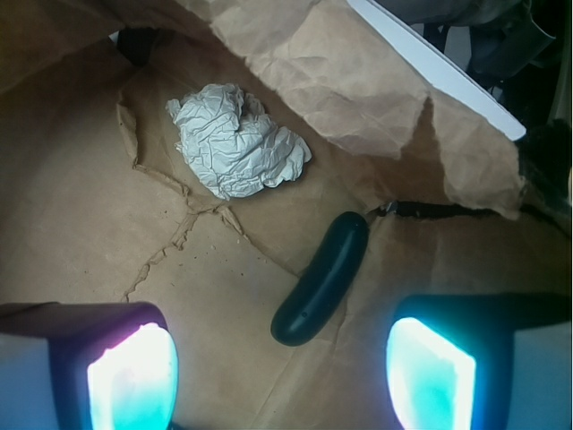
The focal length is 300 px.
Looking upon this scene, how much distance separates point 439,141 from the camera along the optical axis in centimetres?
6.6

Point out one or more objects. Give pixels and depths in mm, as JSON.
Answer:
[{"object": "plastic pickle", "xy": [321, 279], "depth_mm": 143}, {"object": "crumpled white paper wad", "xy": [234, 139], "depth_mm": 121}]

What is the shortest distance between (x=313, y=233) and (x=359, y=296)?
0.04 metres

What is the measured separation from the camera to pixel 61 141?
14.7cm

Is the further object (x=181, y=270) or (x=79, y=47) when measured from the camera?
(x=181, y=270)

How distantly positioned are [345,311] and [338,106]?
12.0 cm

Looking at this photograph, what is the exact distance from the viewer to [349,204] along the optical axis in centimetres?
17.0

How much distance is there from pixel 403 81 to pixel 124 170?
0.465 feet

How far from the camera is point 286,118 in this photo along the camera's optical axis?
14.7 cm

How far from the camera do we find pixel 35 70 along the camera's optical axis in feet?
0.33

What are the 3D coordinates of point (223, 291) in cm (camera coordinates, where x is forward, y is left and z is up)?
(16.2, 2.7, -4.0)

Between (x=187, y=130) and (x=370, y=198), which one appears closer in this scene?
(x=187, y=130)

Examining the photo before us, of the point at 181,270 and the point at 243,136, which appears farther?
the point at 181,270

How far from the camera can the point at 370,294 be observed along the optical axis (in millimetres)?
157

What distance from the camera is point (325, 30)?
66 mm

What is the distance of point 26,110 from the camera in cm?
13.3

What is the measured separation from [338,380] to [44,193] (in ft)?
0.60

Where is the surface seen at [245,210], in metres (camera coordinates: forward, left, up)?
(0.163, 0.015, 0.005)
